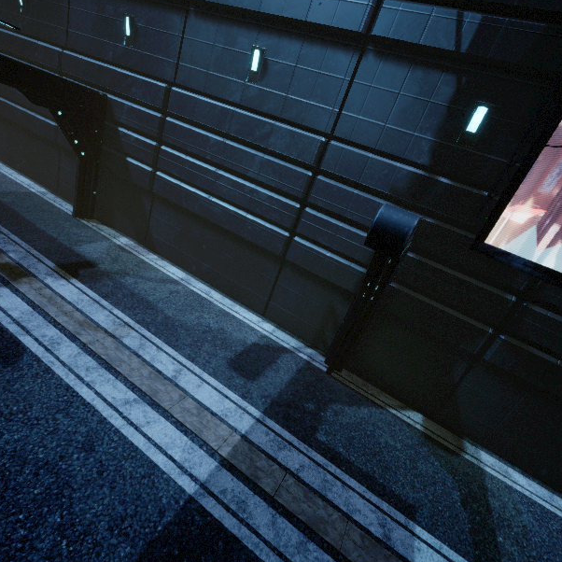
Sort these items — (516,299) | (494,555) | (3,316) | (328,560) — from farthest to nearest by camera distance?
(516,299)
(3,316)
(494,555)
(328,560)

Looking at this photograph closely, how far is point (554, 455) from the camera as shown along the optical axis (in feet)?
24.4

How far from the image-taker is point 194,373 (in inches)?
272

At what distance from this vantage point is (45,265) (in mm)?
8729

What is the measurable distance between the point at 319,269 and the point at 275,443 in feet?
16.1

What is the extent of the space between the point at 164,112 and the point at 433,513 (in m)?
13.5

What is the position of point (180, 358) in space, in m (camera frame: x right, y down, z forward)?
(-2.45, 1.88, 7.22)

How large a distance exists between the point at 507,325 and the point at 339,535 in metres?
6.01

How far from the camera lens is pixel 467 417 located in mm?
8157

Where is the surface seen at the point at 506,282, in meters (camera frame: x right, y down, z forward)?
(5.29, 0.04, 7.05)

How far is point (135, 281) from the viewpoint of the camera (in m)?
9.68

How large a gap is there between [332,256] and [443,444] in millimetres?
5763

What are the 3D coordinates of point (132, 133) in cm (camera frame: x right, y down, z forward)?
(-561, -555, 1131)

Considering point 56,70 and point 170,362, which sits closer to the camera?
point 170,362

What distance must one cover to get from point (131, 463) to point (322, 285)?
21.3ft

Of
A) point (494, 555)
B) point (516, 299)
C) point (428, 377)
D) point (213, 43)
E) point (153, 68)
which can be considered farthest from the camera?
point (153, 68)

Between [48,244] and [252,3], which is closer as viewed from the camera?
[252,3]

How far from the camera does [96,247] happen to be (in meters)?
10.8

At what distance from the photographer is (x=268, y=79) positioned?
29.0 feet

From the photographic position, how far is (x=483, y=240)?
6.72 meters

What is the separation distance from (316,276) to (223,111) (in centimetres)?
593

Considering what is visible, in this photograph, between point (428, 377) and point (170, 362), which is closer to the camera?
point (170, 362)

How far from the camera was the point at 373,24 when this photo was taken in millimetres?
7319
